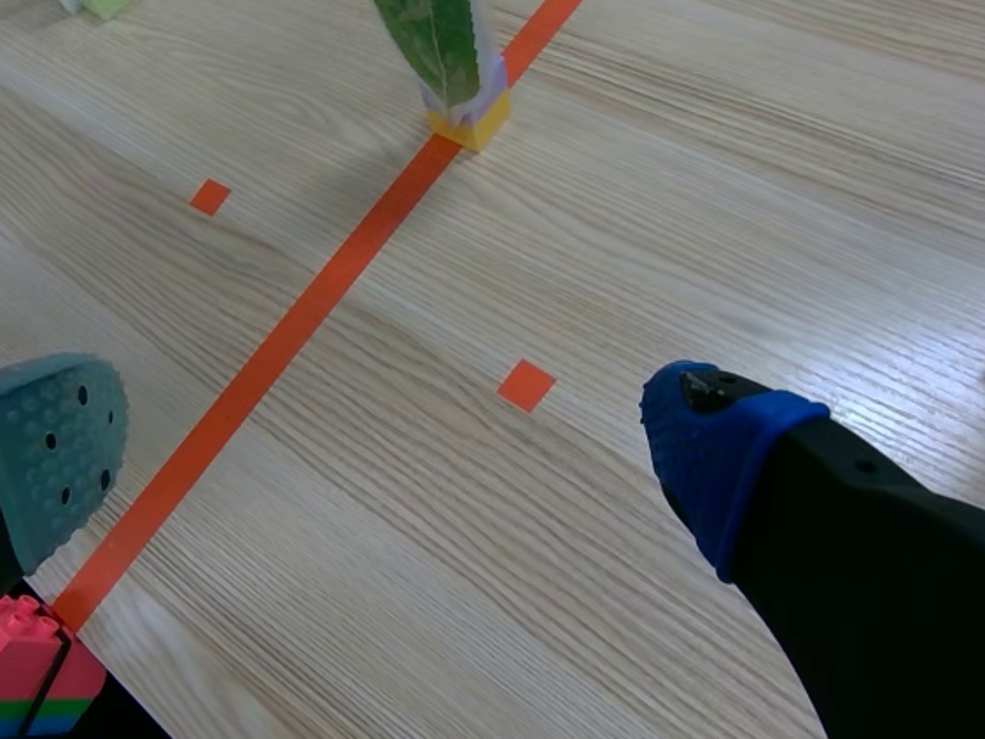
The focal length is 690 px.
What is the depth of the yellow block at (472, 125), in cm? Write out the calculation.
Physical size ≈ 3.8 cm
Edges: (441, 134), (508, 116)
Size in pixels = sqrt((508 - 441)^2 + (134 - 116)^2) = 69 px
Depth = focal length * physical size / size in pixels = 690 * 3.8 / 69 = 38.0 cm
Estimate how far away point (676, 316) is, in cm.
31.1
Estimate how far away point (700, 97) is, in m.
0.355
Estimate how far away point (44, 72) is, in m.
0.470
